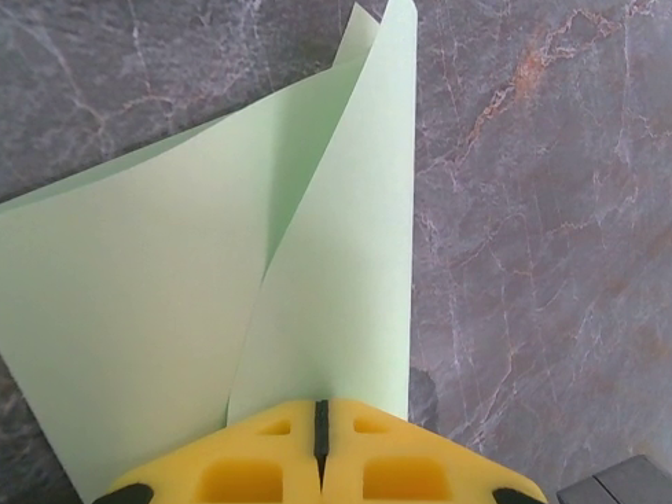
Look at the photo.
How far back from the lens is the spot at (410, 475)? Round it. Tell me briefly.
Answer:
I'd say 0.07 m.
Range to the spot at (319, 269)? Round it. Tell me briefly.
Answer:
I'd estimate 0.09 m.
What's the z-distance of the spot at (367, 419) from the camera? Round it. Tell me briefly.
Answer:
About 0.08 m from the camera.
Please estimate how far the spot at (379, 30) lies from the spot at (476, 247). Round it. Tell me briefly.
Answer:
The distance is about 0.06 m.
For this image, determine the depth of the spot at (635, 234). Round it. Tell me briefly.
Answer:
About 0.20 m from the camera.
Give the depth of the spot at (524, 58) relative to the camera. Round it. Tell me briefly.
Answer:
Estimated at 0.13 m.
